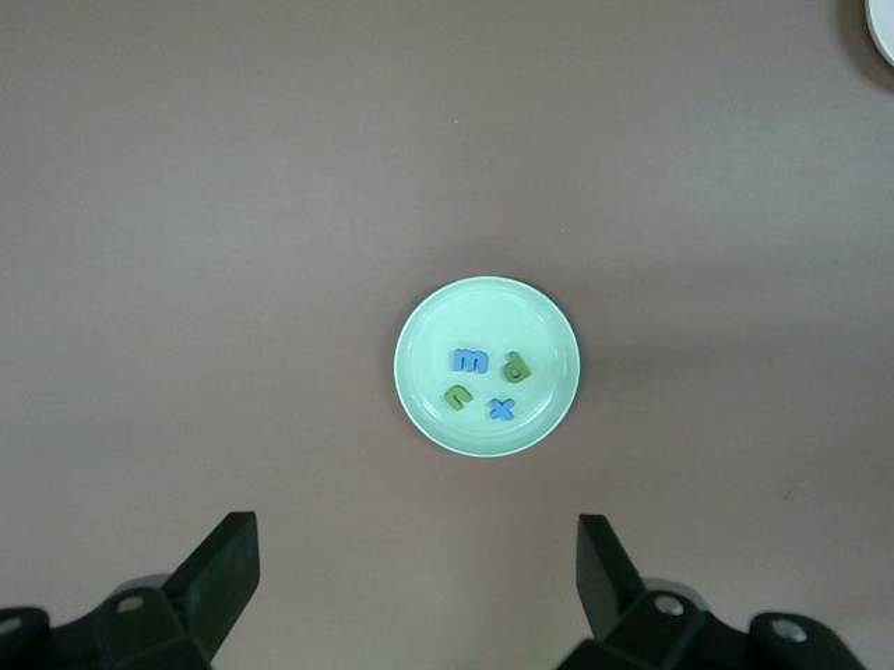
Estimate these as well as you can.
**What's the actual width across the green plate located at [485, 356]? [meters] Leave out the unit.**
0.200

